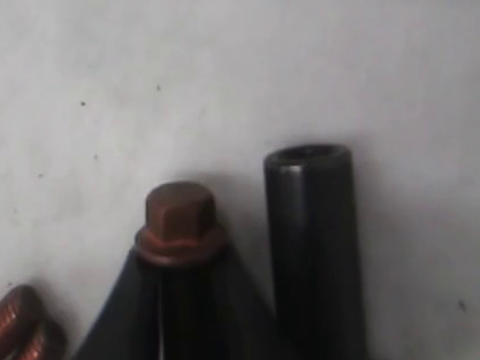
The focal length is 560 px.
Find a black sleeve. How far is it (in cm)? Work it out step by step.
Position in the image: (313, 240)
Opposite edges: (273, 272), (360, 264)
Span in the image = √((360 − 273)² + (272 − 264)²) = 87 px
True span ≈ 1.6 cm
Distance from the camera = focal length × true span / span in the image = 560 × 1.6 / 87 = 10.3 cm
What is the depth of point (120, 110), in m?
0.12
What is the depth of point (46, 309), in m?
0.13
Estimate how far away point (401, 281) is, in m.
0.11
